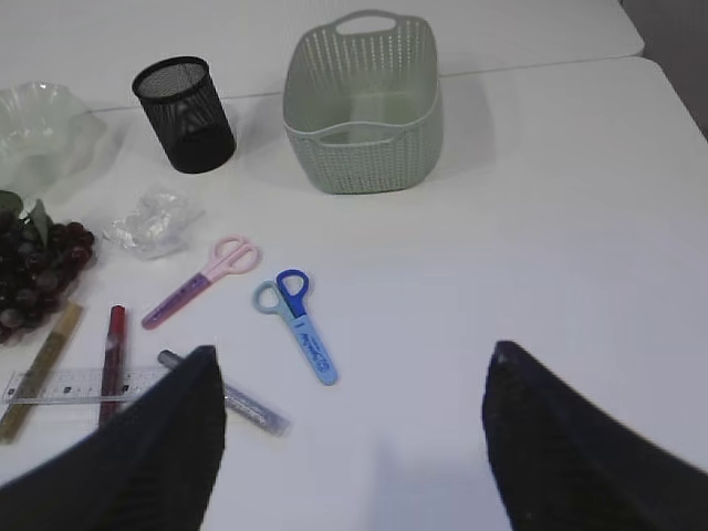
Of point (460, 347) and point (144, 472), nearest the camera position is point (144, 472).
From the camera's viewpoint, the closer of point (184, 33) and point (539, 413) is point (539, 413).
Comparing how far point (450, 361) and point (220, 113) are from the camera, the nearer is point (450, 361).
Point (7, 305) sits 47.9 centimeters from the camera.
The 3D distance between point (450, 361) and point (184, 33) comes to 70.2 centimeters.
